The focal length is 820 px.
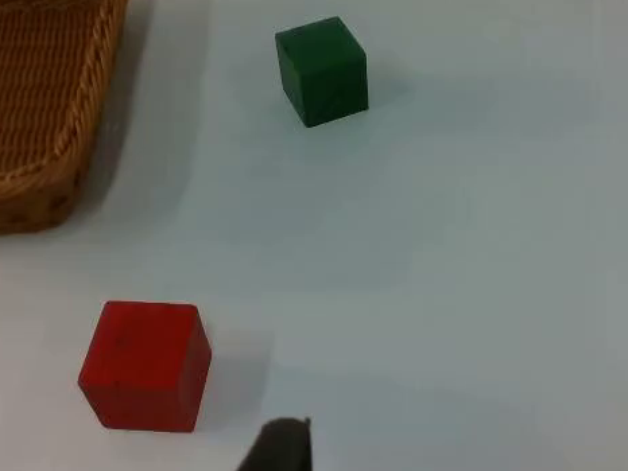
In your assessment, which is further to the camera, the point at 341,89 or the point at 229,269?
the point at 341,89

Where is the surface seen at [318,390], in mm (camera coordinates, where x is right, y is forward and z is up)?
(2, 433, -83)

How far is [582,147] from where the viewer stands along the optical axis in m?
0.54

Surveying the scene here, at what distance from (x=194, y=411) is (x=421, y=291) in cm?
14.4

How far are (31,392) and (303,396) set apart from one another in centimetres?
14.7

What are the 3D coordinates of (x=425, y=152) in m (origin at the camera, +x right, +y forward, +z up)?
(0.074, 0.548, 0.056)

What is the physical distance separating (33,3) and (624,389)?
537mm

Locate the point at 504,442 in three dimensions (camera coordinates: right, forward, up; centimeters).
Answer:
(9.5, 40.5, -10.3)

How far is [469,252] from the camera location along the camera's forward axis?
0.49 metres

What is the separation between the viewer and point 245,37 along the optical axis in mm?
648

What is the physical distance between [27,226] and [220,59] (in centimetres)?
20.0

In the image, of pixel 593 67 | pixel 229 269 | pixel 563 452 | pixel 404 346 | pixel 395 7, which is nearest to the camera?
pixel 563 452

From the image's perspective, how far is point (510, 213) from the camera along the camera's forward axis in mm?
506

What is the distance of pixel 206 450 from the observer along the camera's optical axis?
417 mm

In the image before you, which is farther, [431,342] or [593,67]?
[593,67]

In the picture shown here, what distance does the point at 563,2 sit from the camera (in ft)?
2.12

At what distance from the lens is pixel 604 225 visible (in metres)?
0.49

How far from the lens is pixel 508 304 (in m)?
0.46

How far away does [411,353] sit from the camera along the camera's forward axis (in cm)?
44.4

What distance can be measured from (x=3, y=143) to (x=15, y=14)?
0.512 ft

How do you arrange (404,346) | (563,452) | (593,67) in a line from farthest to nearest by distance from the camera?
(593,67) → (404,346) → (563,452)

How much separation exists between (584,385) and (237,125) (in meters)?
0.29
